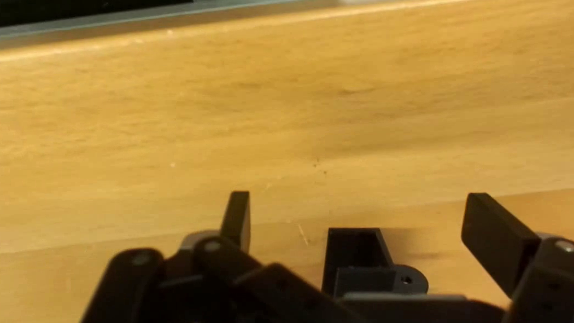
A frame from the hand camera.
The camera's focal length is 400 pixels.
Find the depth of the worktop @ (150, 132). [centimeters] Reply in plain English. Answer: The distance between the lens and the worktop @ (150, 132) is 20.1 centimeters.
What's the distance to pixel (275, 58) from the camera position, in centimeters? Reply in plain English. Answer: Along the camera's viewing axis, pixel (275, 58) is 18.5 centimeters out.
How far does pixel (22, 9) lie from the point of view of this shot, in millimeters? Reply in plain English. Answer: Pixel (22, 9) appears at a camera distance of 267 millimeters.
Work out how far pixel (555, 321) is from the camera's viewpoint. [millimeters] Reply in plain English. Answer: The camera is separated from pixel (555, 321) by 81 millimeters.
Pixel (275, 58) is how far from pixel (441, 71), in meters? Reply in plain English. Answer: Taking depth into account, pixel (441, 71) and pixel (275, 58) are 0.080 meters apart.
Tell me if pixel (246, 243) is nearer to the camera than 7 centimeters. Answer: no
